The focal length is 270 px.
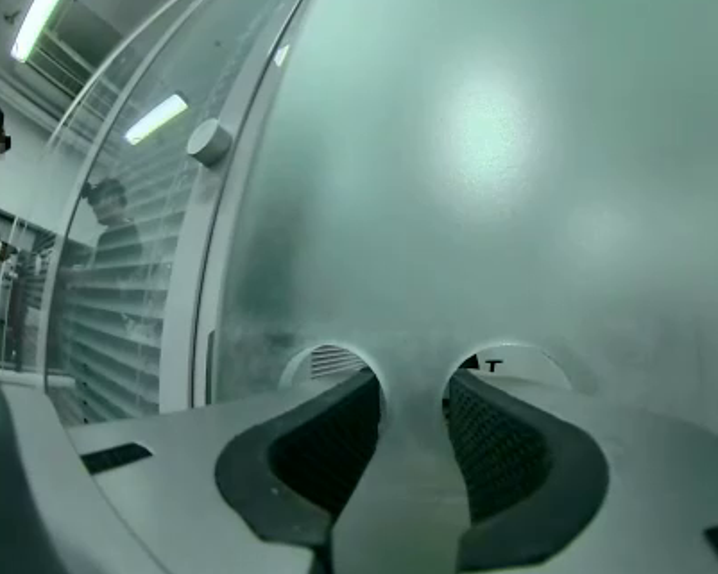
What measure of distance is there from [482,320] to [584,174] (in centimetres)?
8.7

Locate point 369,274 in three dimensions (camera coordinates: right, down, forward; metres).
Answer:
(0.005, -0.006, 0.122)

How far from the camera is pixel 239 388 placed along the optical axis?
5.55 inches

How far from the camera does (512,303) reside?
10.3 centimetres

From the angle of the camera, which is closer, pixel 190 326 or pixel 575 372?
pixel 575 372

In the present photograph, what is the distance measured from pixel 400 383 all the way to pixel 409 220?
0.235 feet

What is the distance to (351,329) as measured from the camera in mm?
124

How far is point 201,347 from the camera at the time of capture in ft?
0.470

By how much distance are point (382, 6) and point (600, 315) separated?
24.0cm

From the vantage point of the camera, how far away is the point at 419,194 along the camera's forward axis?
0.382 feet

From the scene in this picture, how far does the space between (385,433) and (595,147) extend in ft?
0.558

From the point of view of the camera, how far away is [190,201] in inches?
6.64

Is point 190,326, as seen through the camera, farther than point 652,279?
Yes

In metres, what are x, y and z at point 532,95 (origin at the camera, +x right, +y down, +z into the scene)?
(0.089, -0.098, 0.099)

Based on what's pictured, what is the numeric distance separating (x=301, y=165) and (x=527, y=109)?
0.124 m

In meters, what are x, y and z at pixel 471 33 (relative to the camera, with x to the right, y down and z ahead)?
(0.063, -0.153, 0.109)

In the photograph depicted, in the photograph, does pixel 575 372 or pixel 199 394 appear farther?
pixel 199 394

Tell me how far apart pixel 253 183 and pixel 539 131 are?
0.159 meters

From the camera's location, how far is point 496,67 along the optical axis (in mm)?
104

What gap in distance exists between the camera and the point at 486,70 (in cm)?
10.6

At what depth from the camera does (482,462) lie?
0.084m
